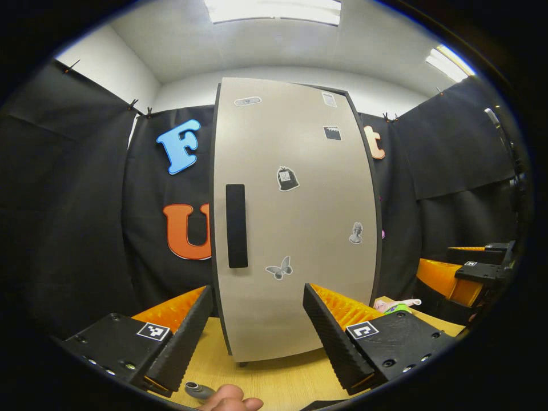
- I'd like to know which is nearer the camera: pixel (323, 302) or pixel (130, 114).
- Going with pixel (323, 302).
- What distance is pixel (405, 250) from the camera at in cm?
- I'd estimate 76 centimeters.
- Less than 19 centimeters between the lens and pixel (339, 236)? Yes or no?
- No.
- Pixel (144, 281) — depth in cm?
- Pixel (144, 281) sits about 63 centimeters away.
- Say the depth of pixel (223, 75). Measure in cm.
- The camera is 95 centimeters from pixel (223, 75).
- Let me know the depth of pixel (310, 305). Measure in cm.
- The camera is 13 centimeters from pixel (310, 305).
